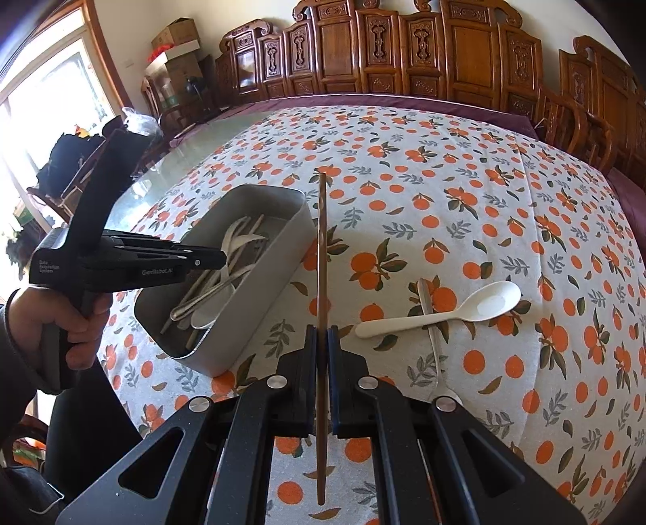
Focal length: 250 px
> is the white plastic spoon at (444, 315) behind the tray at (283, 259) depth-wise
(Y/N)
N.
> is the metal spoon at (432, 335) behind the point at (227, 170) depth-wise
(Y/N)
N.
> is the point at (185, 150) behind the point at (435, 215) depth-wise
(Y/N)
Y.
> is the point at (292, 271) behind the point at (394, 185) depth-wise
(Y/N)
N.
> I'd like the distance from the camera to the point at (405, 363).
7.2 inches.
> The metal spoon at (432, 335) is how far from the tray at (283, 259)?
6.0 inches.
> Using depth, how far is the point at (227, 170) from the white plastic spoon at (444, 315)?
18.7 inches.
